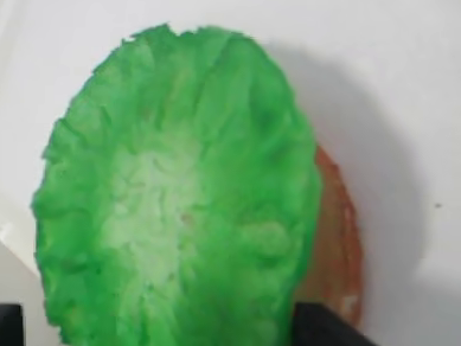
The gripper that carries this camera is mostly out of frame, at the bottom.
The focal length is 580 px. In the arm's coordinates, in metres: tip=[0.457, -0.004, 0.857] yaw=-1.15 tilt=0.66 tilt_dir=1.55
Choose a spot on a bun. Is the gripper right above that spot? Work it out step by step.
Bun: at (345, 254)
Where the gripper would land: (178, 331)
Error right in the image: about 0.021 m
Error up in the image: about 0.013 m
Image right, in the arm's axes = (cos(yaw), sin(yaw)) = (cos(-1.15), sin(-1.15)) = (0.408, -0.913)
Image up, in the arm's axes = (-sin(yaw), cos(yaw)) = (0.913, 0.408)
Move = error right * image right + error up * image up = 0.021 * (0.408, -0.913) + 0.013 * (0.913, 0.408) = (0.020, -0.014) m
Goal = tip + move = (0.457, -0.004) + (0.020, -0.014) = (0.477, -0.018) m
Distance to move = sqrt(0.020^2 + (-0.014)^2) = 0.024 m
Lined up (within 0.02 m)? 0.024 >= 0.02, so no
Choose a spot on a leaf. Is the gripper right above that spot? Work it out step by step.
Leaf: at (173, 229)
Where the gripper would land: (178, 331)
Error right in the image: about -0.003 m
Error up in the image: about 0.023 m
Image right, in the arm's axes = (cos(yaw), sin(yaw)) = (cos(-1.15), sin(-1.15)) = (0.408, -0.913)
Image up, in the arm's axes = (-sin(yaw), cos(yaw)) = (0.913, 0.408)
Move = error right * image right + error up * image up = -0.003 * (0.408, -0.913) + 0.023 * (0.913, 0.408) = (0.020, 0.012) m
Goal = tip + move = (0.457, -0.004) + (0.020, 0.012) = (0.477, 0.008) m
Distance to move = sqrt(0.020^2 + 0.012^2) = 0.023 m
Lined up (within 0.02 m)? 0.023 >= 0.02, so no
